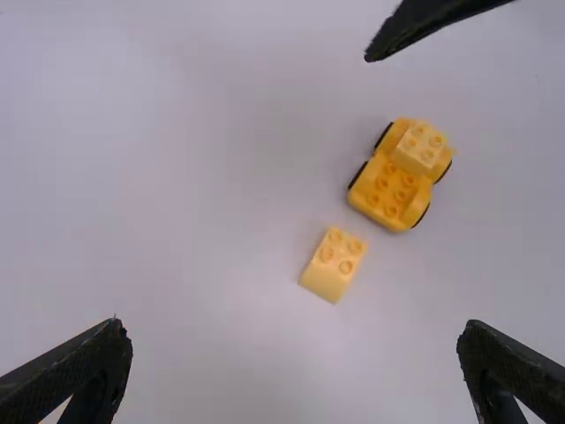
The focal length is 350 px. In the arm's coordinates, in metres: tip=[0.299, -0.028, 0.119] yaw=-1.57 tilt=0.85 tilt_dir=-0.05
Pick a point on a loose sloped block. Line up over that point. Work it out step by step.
Loose sloped block: at (333, 263)
Going straight down, the gripper lands at: (278, 350)
Gap right in the picture ≈ 0.038 m
Gap up in the picture ≈ 0.057 m
Picture right, in the arm's axes = (cos(yaw), sin(yaw)) = (cos(-1.57), sin(-1.57)) = (0.001, -1.000)
Picture up, in the arm's axes = (-sin(yaw), cos(yaw)) = (1.000, 0.001)
Move = gap right * picture right + gap up * picture up = 0.038 * (0.001, -1.000) + 0.057 * (1.000, 0.001) = (0.057, -0.038) m
Goal = tip + move = (0.299, -0.028) + (0.057, -0.038) = (0.356, -0.066) m
Distance to move = sqrt(0.057^2 + (-0.038)^2) = 0.069 m
Lined up before the move (within 0.02 m)? 0.069 >= 0.02, so no
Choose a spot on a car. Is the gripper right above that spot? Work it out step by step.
Car: at (399, 175)
Going straight down, the gripper lands at: (278, 350)
Gap right in the picture ≈ 0.096 m
Gap up in the picture ≈ 0.131 m
Picture right, in the arm's axes = (cos(yaw), sin(yaw)) = (cos(-1.57), sin(-1.57)) = (0.001, -1.000)
Picture up, in the arm's axes = (-sin(yaw), cos(yaw)) = (1.000, 0.001)
Move = gap right * picture right + gap up * picture up = 0.096 * (0.001, -1.000) + 0.131 * (1.000, 0.001) = (0.131, -0.096) m
Goal = tip + move = (0.299, -0.028) + (0.131, -0.096) = (0.430, -0.124) m
Distance to move = sqrt(0.131^2 + (-0.096)^2) = 0.162 m
Lined up (within 0.02 m)? 0.162 >= 0.02, so no
